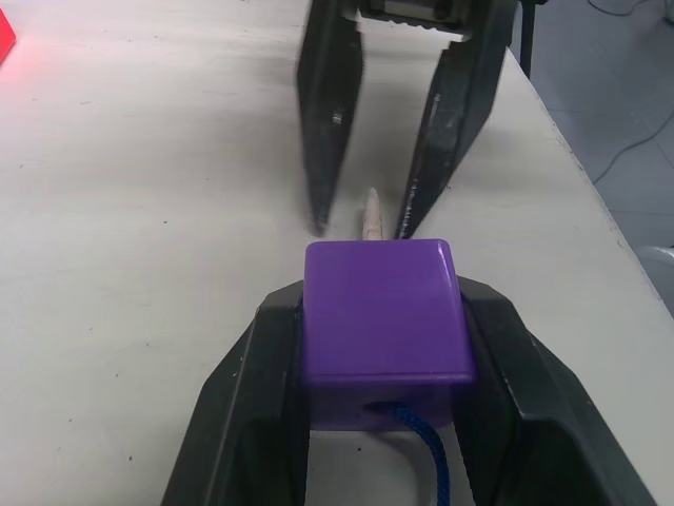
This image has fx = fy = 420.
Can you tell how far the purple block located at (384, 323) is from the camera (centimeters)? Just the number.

7.4

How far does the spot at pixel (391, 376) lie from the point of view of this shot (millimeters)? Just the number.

68

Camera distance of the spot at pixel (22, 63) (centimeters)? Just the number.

17.5

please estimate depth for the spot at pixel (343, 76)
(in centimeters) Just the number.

11.5

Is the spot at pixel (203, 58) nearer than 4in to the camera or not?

No.

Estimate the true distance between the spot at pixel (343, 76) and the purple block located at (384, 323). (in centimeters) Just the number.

7.4

